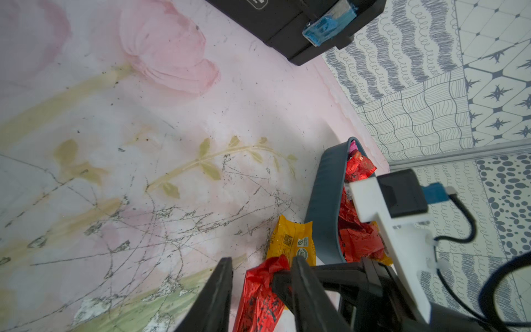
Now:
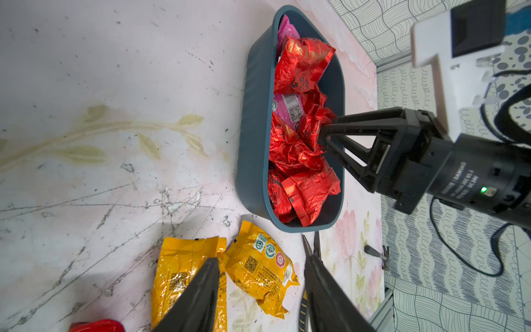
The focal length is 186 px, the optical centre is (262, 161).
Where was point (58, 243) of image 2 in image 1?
[242, 193]
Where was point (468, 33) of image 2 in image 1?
moved
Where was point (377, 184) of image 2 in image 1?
moved
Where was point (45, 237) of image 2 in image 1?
[239, 187]
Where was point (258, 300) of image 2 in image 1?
hidden
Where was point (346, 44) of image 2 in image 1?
[369, 143]
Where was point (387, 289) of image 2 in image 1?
out of view
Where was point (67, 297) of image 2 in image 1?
[238, 223]
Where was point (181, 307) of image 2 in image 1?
on the gripper
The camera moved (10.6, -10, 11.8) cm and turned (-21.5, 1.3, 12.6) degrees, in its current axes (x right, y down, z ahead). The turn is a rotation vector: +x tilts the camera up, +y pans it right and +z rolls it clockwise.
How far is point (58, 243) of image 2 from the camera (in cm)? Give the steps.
In image 1: (242, 193)
Lens distortion: small
With the camera's turn undone = (242, 193) rotated by (21.5, -1.3, -12.6) degrees = (237, 127)
Parallax in x = 237 - 58 = 179 px
Pixels from centre = 237 - 262 = -25 px
Depth = (focal length * move right - pixels from centre * move ahead) / parallax = (186 * 10.6 - (-25) * 11.8) / 179 = (1971.6 - (-295)) / 179 = 2266.6 / 179 = 12.7 cm
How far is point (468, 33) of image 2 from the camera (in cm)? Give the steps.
In image 1: it moved, so can't triangulate
Estimated depth ≈ 12.7 cm
